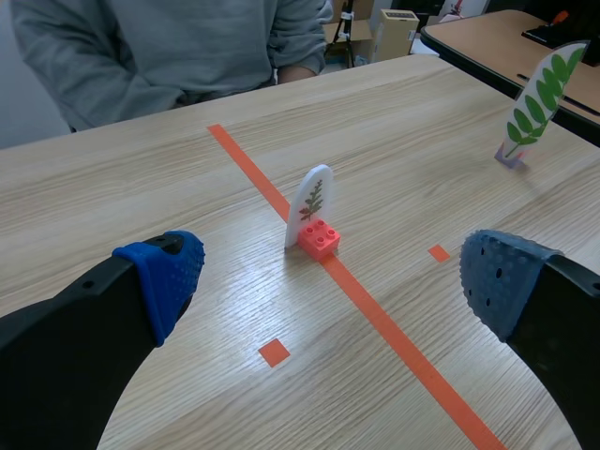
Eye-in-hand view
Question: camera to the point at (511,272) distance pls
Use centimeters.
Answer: The point at (511,272) sits about 9.1 cm away.

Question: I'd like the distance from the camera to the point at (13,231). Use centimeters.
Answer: 37.7 cm from the camera.

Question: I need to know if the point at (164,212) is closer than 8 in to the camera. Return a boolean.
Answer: False

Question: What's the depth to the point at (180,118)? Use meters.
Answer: Around 0.528 m.

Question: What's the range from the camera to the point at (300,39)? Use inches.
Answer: Maybe 26.4 in.

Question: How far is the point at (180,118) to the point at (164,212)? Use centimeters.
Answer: About 18.3 cm.

